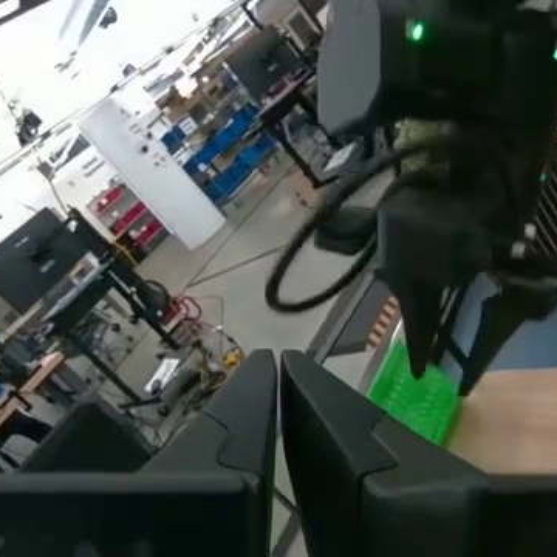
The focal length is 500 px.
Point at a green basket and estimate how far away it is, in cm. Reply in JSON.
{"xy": [418, 401], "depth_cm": 38.9}
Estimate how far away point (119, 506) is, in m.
0.034
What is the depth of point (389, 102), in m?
0.232
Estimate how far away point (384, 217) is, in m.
0.250
